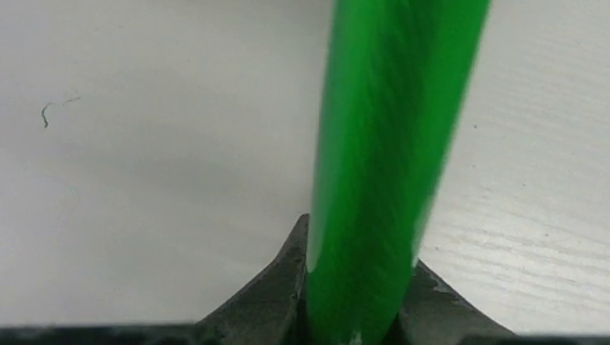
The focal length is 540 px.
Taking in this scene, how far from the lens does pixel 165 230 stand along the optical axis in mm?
218

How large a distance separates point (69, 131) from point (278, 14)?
102 mm

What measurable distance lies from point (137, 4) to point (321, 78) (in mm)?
93

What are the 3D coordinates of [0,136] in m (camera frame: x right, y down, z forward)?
(-0.125, -0.015, 0.236)

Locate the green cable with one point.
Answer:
(395, 106)

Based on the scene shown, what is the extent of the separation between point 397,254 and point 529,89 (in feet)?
0.621

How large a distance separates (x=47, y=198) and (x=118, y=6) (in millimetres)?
92

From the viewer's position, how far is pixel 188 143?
0.229 meters

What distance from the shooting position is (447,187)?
0.709 feet

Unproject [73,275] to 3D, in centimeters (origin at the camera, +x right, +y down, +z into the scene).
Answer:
(-8.7, 3.9, 21.6)

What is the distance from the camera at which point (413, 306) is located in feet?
0.280

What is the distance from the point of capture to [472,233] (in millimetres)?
209

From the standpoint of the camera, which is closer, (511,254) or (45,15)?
(511,254)

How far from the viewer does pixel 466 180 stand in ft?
0.710

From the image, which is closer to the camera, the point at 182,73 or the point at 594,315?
the point at 594,315

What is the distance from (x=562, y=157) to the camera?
0.216 m

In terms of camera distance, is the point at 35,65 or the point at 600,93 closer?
the point at 600,93

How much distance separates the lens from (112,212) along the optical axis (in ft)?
0.729
